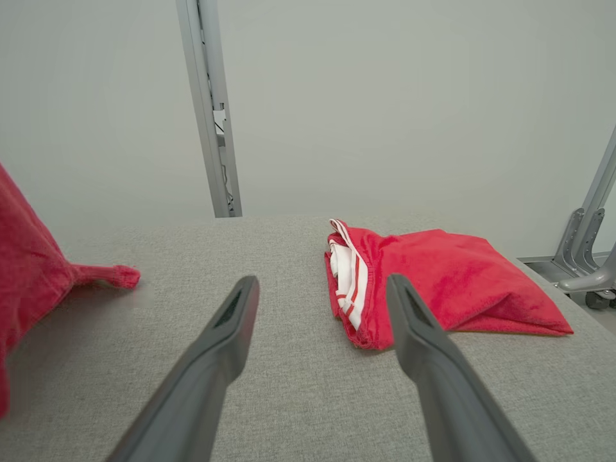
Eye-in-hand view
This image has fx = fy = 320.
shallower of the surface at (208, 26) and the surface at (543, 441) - the surface at (543, 441)
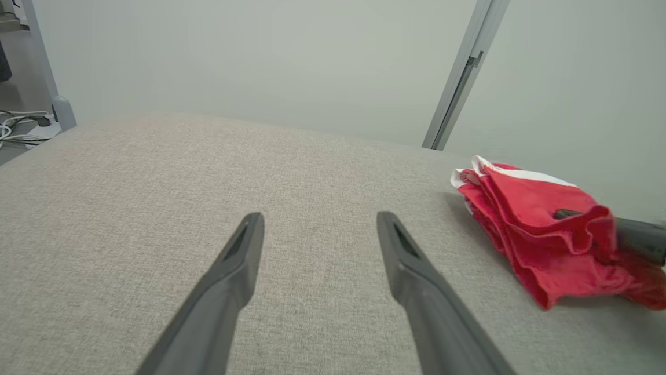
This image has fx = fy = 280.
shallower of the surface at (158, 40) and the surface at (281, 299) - the surface at (281, 299)
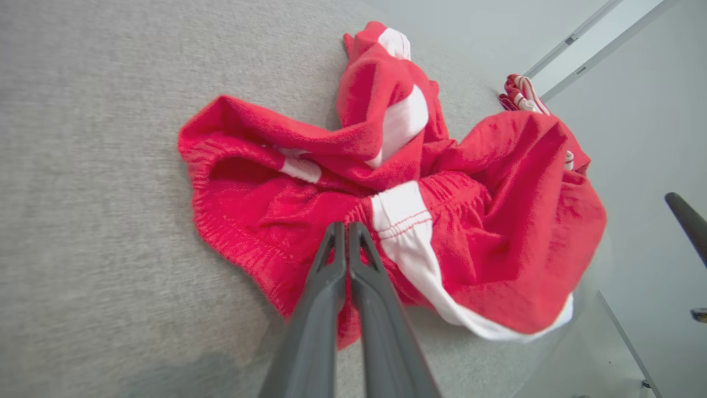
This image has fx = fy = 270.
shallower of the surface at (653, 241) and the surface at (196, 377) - the surface at (196, 377)
